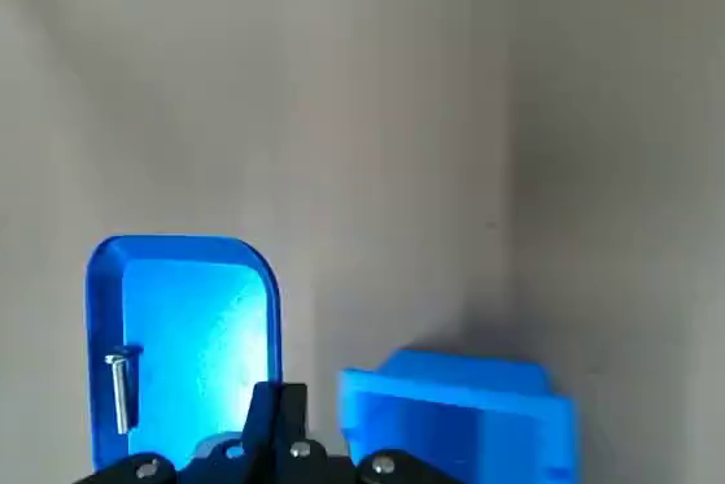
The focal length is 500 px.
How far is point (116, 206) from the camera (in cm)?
43.5
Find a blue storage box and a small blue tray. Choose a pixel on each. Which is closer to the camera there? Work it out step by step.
Blue storage box: at (487, 421), depth ≈ 31.5 cm
Small blue tray: at (187, 302), depth ≈ 18.1 cm
Compare the depths: 18.1 < 31.5
Answer: small blue tray
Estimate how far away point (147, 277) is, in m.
0.186
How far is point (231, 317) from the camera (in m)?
0.175
